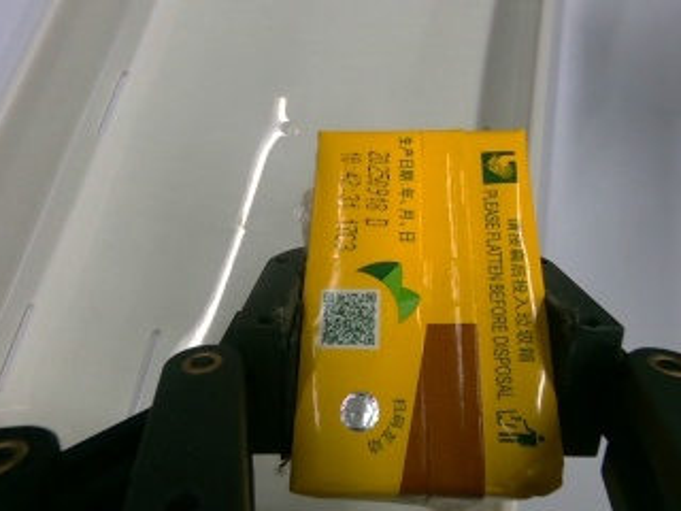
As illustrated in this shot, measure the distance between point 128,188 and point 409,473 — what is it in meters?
0.184

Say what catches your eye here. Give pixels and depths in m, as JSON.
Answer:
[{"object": "yellow carton", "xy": [426, 320], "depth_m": 0.079}]

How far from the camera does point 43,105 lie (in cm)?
19.6

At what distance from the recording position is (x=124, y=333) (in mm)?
188

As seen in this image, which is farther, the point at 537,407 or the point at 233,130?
the point at 233,130

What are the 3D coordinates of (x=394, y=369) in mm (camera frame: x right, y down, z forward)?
(9, 19, 76)

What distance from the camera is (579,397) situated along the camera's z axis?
2.88 inches

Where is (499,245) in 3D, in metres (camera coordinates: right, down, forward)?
(0.029, -0.002, 0.083)

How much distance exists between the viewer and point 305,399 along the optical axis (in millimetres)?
76

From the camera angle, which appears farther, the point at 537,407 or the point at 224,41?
the point at 224,41

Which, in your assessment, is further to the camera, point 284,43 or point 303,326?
point 284,43

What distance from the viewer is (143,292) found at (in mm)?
193

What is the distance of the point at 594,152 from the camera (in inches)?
7.83

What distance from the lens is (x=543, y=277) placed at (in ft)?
0.277

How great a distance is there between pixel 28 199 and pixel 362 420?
0.188m

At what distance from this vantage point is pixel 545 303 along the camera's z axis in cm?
7.8

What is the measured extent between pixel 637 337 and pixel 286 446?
0.160m

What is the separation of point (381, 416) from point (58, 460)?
0.045 metres
